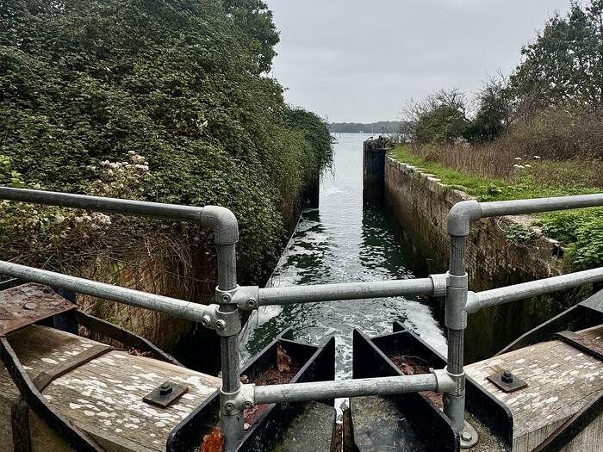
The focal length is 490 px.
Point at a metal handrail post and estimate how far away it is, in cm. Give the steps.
Position in the image: (457, 338)
Endpoints: (454, 232), (463, 444)
Span in pixels = sqrt((463 - 454)^2 + (444 - 232)^2) = 212 px
Actual span ≈ 61.2 cm
Distance = focal length * actual span / span in pixels = 490 * 61.2 / 212 = 141.5 cm
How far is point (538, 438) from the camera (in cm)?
171.9
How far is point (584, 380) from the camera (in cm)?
191.3
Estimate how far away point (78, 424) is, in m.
1.701
